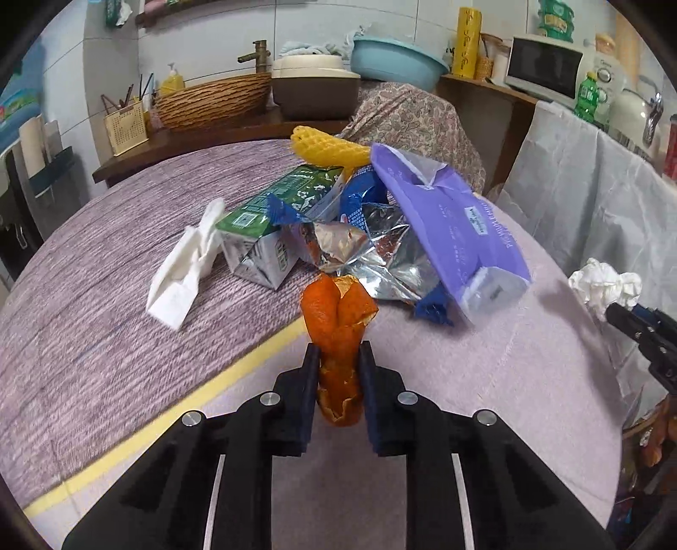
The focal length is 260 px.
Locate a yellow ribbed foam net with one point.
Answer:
(330,146)

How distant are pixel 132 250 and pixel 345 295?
0.223m

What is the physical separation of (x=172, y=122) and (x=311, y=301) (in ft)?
2.617

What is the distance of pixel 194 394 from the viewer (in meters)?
0.127

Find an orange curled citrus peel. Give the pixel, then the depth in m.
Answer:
(339,322), 0.127 m

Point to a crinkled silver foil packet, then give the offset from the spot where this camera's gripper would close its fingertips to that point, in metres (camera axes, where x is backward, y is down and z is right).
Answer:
(377, 254), offset (-0.040, -0.056, 0.027)

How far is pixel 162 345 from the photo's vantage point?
142 mm

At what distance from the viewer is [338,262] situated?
0.551ft

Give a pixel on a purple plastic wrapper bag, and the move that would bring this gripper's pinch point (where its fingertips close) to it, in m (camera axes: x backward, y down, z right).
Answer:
(449, 229), offset (-0.019, -0.070, 0.070)

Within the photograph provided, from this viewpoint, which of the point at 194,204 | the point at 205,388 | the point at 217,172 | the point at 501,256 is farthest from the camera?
the point at 217,172

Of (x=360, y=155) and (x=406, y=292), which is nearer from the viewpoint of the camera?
(x=406, y=292)

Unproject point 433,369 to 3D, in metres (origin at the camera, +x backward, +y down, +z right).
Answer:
(-0.140, 0.049, 0.056)

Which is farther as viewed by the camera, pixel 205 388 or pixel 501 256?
pixel 501 256

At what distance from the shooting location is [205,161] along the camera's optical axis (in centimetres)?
35.0

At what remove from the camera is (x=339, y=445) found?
0.115 m

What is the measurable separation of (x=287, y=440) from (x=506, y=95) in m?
1.117

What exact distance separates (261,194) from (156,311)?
0.112 metres

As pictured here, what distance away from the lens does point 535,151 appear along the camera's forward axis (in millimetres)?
479

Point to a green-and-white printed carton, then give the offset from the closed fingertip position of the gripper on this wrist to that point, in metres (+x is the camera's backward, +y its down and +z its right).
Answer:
[268, 228], offset (-0.023, -0.070, -0.042)

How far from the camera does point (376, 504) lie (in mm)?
92

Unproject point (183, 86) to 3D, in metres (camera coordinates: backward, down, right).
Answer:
(-0.679, -0.806, -0.621)

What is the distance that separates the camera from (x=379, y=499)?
0.308 ft

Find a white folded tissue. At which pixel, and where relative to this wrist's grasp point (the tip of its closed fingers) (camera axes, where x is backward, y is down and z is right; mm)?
(186,262), offset (-25, -50, -102)
